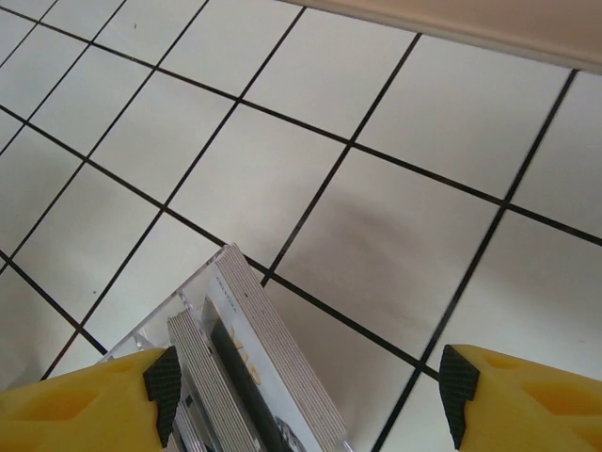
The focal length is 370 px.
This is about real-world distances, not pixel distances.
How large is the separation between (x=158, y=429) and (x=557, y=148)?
0.235 metres

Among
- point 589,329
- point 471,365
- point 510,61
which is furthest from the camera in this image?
point 510,61

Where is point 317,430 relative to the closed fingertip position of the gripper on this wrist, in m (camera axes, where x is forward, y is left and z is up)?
(0.045, -0.004, -0.041)

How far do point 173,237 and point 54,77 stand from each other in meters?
0.244

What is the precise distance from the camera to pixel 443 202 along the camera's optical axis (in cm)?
21.6

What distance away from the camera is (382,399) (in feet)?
0.622

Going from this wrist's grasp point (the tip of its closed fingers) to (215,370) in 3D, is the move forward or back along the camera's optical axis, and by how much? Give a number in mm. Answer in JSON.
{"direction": "forward", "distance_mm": 64}

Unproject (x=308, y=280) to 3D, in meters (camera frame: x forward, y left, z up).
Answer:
(0.222, -0.005, -0.030)

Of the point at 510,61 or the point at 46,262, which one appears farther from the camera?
the point at 46,262

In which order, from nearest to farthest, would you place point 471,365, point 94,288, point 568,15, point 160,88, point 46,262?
point 471,365 → point 568,15 → point 94,288 → point 46,262 → point 160,88

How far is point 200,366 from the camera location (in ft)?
0.524

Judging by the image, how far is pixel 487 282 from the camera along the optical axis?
195 mm

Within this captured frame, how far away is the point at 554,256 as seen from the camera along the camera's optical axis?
0.190m

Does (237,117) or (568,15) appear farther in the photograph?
(237,117)

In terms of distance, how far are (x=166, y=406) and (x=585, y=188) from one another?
22.4 cm

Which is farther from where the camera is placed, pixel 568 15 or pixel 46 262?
pixel 46 262

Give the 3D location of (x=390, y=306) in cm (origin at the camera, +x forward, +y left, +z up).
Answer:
(20.4, -5.0, -4.2)

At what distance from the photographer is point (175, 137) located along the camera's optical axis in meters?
0.291

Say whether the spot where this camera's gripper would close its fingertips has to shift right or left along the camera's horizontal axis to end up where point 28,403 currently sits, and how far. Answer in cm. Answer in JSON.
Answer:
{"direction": "left", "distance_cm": 5.0}

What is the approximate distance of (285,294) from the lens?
223mm

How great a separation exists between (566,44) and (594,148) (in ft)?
0.229

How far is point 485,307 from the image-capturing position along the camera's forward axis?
0.627 feet

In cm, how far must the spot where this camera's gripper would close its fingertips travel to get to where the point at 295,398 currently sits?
5.8

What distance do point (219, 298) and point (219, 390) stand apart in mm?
39

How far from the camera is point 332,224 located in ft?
0.755

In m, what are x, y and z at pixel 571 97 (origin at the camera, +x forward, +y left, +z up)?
(0.216, -0.159, 0.078)

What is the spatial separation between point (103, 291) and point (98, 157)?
11.8 centimetres
